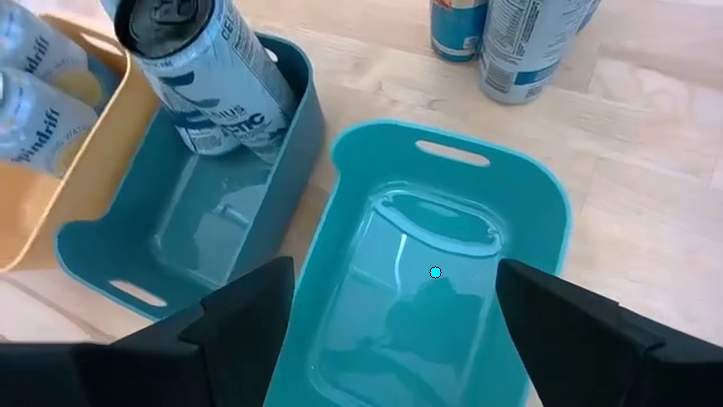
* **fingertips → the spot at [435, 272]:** 17.2 cm
